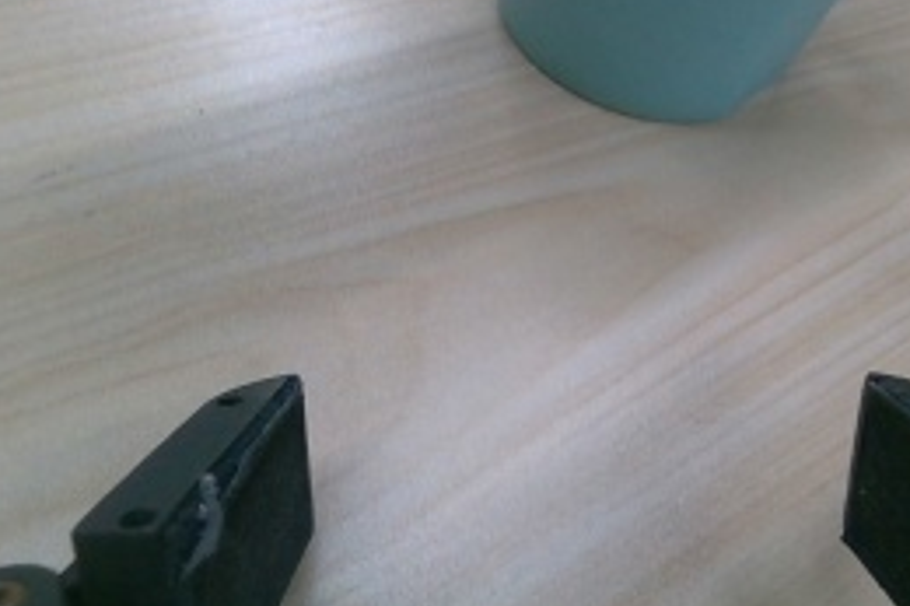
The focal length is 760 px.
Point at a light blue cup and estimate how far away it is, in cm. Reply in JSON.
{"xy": [663, 29], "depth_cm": 14.1}
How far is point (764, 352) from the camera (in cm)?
13.8
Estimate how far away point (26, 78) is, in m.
0.140
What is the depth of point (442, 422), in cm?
12.1
